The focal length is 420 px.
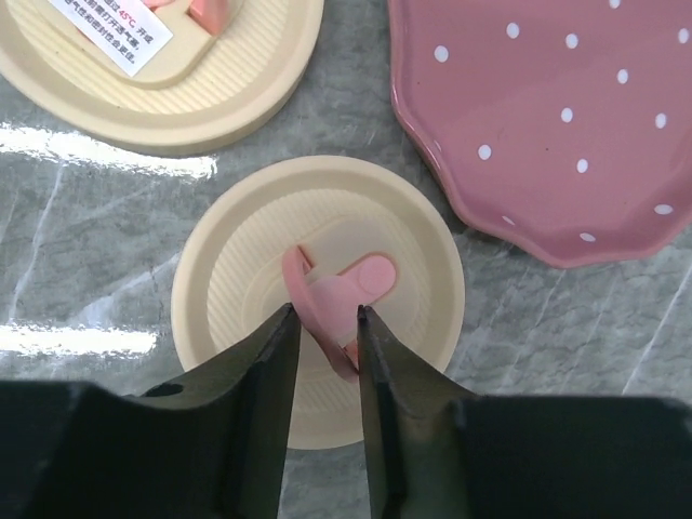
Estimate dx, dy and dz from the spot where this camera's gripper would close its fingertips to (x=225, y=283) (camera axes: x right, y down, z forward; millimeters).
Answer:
(-40, -9, 13)

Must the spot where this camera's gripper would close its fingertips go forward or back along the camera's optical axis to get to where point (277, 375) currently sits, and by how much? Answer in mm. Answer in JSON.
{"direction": "back", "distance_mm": 45}

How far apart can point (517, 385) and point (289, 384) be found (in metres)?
0.139

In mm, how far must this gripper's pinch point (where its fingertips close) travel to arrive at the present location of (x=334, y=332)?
14

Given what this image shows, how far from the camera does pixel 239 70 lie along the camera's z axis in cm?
14.8

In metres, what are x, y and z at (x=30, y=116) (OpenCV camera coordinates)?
(-0.110, -0.051, 0.147)

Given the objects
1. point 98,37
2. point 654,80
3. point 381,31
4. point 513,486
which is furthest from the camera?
point 654,80

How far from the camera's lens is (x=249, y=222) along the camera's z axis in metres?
0.160

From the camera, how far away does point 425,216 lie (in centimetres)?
16.7

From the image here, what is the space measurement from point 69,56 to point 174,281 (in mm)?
80

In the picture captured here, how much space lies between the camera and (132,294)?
16.2cm

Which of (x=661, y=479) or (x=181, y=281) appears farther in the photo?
(x=181, y=281)

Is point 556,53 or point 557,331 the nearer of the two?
point 556,53

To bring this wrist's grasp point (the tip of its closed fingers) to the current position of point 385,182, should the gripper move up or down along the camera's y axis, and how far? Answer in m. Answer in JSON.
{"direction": "up", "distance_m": 0.048}

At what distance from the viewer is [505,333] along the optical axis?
20.7 cm

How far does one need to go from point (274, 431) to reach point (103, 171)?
0.117 metres

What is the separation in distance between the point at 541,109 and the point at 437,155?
0.063 metres

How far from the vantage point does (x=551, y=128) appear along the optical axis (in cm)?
18.9

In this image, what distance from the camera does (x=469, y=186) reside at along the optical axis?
181 millimetres

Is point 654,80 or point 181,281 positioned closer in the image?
point 181,281

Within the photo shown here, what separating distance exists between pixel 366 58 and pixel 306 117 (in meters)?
0.035

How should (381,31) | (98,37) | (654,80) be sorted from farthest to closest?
(654,80)
(381,31)
(98,37)

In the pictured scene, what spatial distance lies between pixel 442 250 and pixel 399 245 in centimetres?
1.8

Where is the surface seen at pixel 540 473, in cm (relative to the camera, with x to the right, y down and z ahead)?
(1.4, 1.5, 3.0)

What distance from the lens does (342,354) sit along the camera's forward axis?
0.529 ft

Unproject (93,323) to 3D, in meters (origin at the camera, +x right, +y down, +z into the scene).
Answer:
(-0.096, 0.024, 0.160)

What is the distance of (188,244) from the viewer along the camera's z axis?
0.149 m
